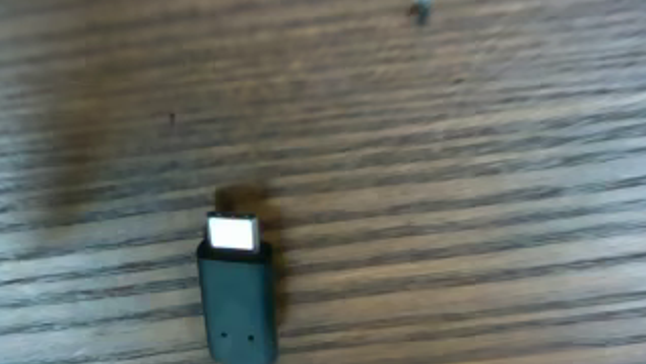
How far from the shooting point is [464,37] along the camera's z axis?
0.098m

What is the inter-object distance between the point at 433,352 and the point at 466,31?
2.38 inches

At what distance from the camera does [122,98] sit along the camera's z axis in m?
0.095

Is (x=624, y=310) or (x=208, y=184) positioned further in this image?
(x=624, y=310)

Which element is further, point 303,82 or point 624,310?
point 624,310

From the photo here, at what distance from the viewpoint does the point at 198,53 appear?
0.306ft

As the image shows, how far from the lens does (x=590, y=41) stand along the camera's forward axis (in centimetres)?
10.1

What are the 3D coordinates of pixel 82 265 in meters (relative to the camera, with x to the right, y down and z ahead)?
(-0.041, 0.014, 0.108)

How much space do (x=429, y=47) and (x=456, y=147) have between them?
17mm

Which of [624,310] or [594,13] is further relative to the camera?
[624,310]

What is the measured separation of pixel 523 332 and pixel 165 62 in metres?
0.081

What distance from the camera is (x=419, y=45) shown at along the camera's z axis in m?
0.097

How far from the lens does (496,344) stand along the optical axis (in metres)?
0.127

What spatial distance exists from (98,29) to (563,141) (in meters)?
0.072

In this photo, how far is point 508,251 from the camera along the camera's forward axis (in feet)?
0.384

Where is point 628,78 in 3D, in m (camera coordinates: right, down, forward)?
(0.044, -0.015, 0.104)

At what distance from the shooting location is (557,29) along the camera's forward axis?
9.9 centimetres

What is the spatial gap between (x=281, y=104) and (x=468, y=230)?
0.039m

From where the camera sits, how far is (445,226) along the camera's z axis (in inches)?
4.46

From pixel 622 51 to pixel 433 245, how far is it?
0.040 metres

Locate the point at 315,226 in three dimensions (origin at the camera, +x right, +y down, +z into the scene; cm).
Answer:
(-0.2, 0.7, 11.0)
